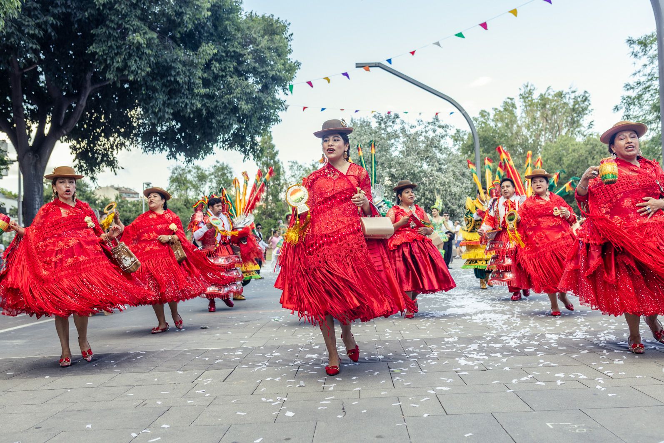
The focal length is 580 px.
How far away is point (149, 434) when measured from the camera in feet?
10.7

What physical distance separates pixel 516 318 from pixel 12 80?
12520 mm

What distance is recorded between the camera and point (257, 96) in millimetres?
16672

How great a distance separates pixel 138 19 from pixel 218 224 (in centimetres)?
665

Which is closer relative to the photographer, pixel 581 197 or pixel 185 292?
pixel 581 197

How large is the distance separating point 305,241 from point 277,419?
5.60ft

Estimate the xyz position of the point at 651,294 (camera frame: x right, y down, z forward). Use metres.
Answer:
(2.61, 0.60, 4.75)

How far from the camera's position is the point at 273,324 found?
8062 millimetres

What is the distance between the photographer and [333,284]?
4602 millimetres

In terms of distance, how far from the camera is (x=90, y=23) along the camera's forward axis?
13656 mm

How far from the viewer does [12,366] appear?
18.5 feet

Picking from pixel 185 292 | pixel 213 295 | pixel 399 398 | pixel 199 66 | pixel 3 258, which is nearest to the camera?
pixel 399 398

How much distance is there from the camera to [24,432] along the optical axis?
11.2 ft

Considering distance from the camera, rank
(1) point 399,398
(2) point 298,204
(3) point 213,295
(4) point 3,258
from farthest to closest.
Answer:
(3) point 213,295, (4) point 3,258, (2) point 298,204, (1) point 399,398

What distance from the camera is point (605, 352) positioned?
4.95 metres

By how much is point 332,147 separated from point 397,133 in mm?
26909

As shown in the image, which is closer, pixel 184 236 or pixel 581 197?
pixel 581 197

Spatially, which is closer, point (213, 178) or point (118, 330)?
point (118, 330)

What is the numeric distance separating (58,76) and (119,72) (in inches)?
60.1

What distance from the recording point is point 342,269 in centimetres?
466

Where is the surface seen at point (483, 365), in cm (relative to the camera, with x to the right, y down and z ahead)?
(120, 114, 462)

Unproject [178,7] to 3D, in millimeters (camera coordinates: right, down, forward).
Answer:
(-3792, -5280, 14414)

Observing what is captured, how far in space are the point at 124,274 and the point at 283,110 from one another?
497 inches
